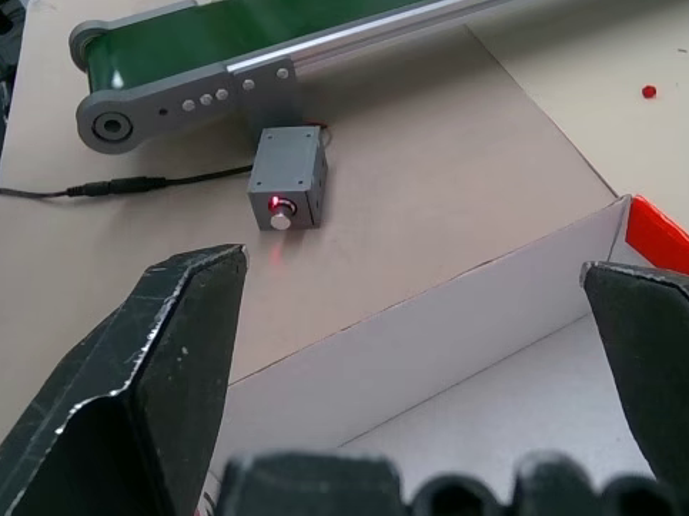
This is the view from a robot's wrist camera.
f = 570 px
**Question:** Which of the spot at pixel (431,174) and the spot at pixel (615,243) is at the front, depth-wise?
**Answer:** the spot at pixel (615,243)

**Question:** Which of the spot at pixel (532,355) and the spot at pixel (123,176) is at the front, depth-wise?
**Answer:** the spot at pixel (532,355)

**Question:** Which of the spot at pixel (297,73) and the spot at pixel (297,441) is at the front, depth-wise?
**Answer:** the spot at pixel (297,441)

**Question:** what depth is the spot at pixel (645,387) at
**Answer:** 3.2 inches

**Question:** What is the direct line distance between the spot at pixel (297,441) and the spot at pixel (645,387)?
**Answer:** 6.3 inches

**Question:** What distance is there between the spot at pixel (532,355) and the spot at pixel (615,243)?
**Answer:** 2.8 inches

